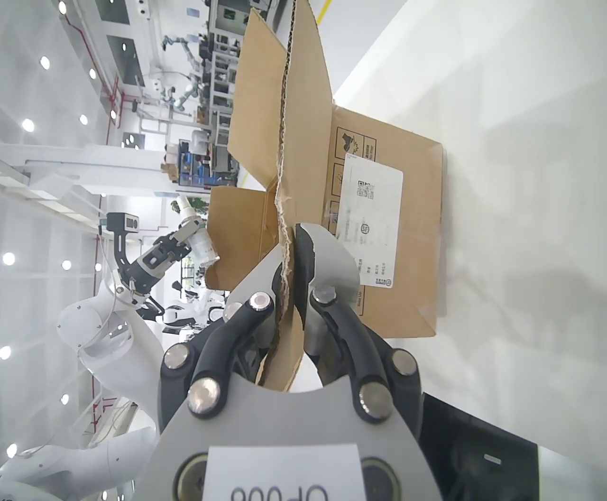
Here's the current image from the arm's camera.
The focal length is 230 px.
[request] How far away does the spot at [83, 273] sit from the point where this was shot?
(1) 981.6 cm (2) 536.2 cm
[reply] (2)
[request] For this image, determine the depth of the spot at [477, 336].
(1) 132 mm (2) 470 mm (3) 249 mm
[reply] (3)
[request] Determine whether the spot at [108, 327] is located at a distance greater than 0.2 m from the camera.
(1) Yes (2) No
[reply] (1)
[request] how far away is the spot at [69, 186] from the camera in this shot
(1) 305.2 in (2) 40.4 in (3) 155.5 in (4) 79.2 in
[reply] (3)
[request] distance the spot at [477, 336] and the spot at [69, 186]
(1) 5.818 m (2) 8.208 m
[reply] (1)
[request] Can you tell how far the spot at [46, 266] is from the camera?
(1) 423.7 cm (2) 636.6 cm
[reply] (1)
